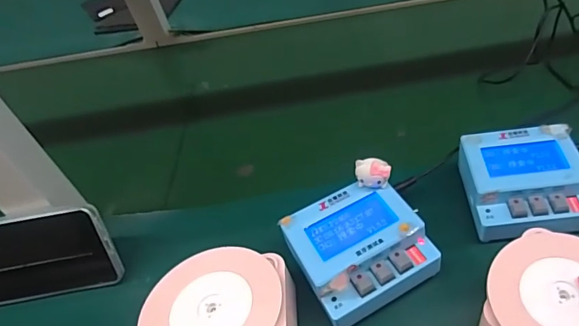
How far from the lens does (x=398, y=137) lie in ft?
2.065

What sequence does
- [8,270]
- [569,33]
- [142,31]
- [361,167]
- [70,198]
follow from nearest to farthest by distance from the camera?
[361,167] → [70,198] → [569,33] → [8,270] → [142,31]

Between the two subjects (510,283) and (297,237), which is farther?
(297,237)

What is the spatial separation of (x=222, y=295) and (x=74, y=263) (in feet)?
1.182

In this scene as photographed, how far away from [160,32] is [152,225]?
1.417ft

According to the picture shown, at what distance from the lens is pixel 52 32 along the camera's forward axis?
95.0 centimetres

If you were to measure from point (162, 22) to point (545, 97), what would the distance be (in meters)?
0.619

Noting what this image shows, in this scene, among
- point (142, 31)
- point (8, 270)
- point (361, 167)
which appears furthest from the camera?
point (142, 31)

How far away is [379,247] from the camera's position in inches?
13.08

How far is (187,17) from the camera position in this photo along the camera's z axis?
2.822 feet

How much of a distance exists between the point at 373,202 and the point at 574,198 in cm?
17.6

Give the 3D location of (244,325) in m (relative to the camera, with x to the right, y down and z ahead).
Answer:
(-0.029, 0.115, 0.315)

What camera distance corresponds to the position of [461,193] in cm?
40.6

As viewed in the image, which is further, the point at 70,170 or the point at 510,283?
the point at 70,170

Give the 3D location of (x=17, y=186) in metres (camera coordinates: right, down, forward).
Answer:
(-0.215, 0.020, 0.401)

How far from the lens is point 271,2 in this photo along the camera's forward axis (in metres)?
0.911

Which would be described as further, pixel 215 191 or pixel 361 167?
pixel 215 191

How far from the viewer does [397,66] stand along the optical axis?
616 mm

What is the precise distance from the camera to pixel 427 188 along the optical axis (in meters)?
0.428

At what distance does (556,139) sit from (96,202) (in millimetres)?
493

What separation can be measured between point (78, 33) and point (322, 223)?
833mm

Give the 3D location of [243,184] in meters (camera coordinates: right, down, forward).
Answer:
(-0.061, 0.033, 0.660)

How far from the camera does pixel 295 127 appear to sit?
66.2 cm
